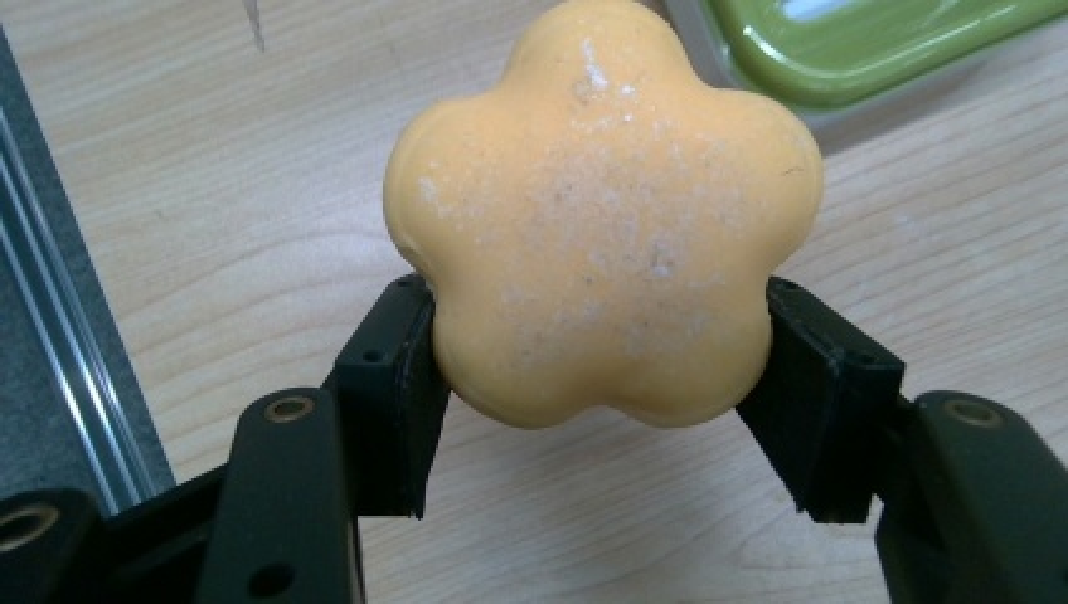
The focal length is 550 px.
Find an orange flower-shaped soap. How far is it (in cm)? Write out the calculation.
Location: (605, 187)
Opposite edges: (426, 110), (765, 356)
Span in the image = sqrt((765 - 426)**2 + (356 - 110)**2) = 419 px
True span ~ 6.2 cm
Depth = focal length * true span / span in the image = 550 * 6.2 / 419 = 8.1 cm
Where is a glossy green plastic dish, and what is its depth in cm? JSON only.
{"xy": [829, 51], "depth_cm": 11.1}
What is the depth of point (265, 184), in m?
0.155
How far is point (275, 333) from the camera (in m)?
0.156
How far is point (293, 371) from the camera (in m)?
0.156
